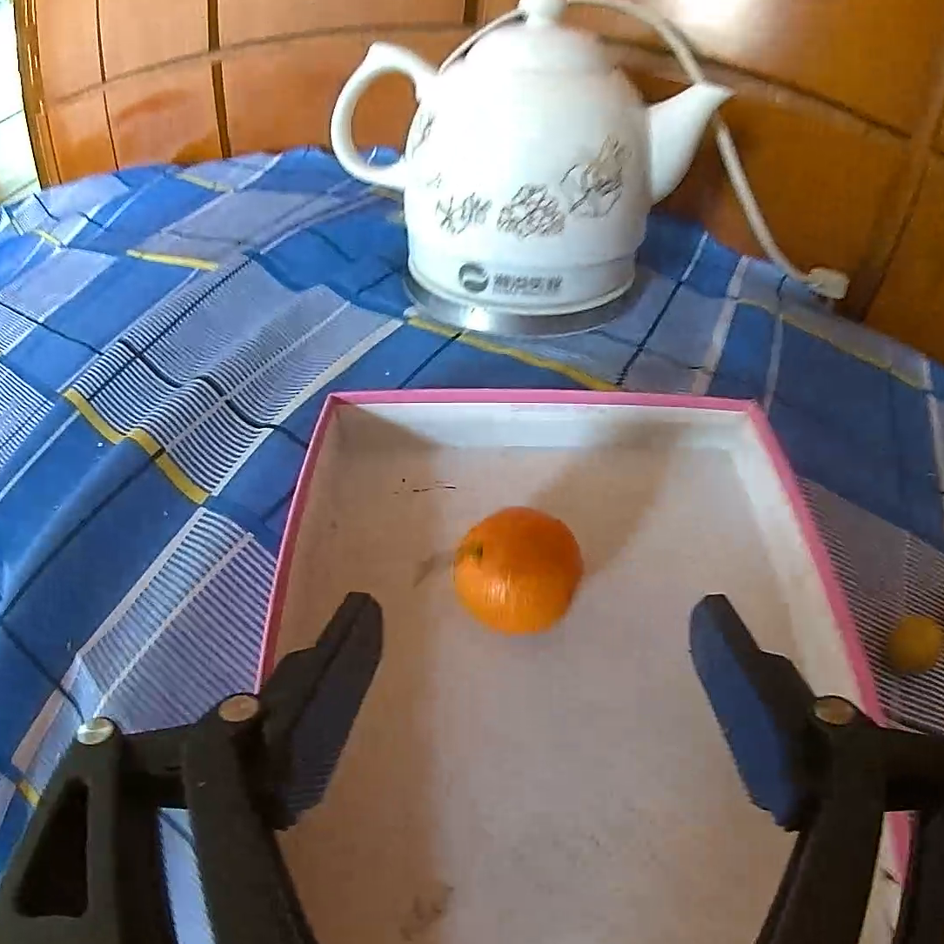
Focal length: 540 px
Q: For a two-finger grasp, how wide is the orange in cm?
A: 4.0cm
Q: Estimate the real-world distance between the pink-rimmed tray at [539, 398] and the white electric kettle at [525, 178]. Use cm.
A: 11.3cm
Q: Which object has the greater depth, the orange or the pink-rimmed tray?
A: The pink-rimmed tray
